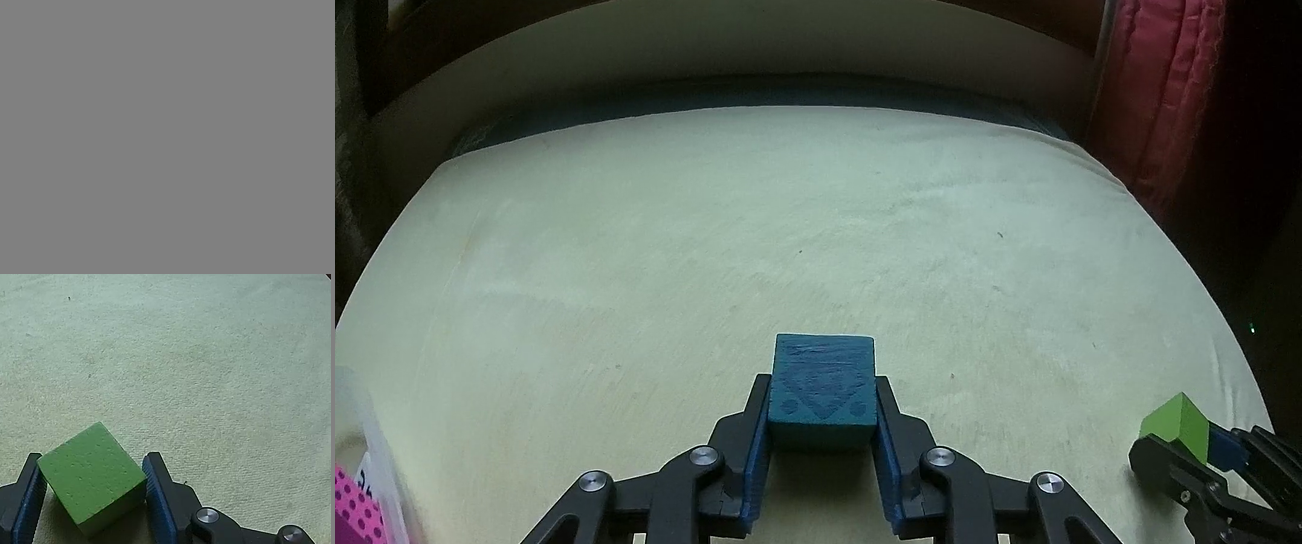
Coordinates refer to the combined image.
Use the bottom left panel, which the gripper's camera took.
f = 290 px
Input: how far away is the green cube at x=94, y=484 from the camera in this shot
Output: 10.7 cm
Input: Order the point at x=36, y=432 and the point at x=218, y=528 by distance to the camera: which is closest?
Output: the point at x=218, y=528
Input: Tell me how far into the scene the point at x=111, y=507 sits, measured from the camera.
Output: 10.6 cm
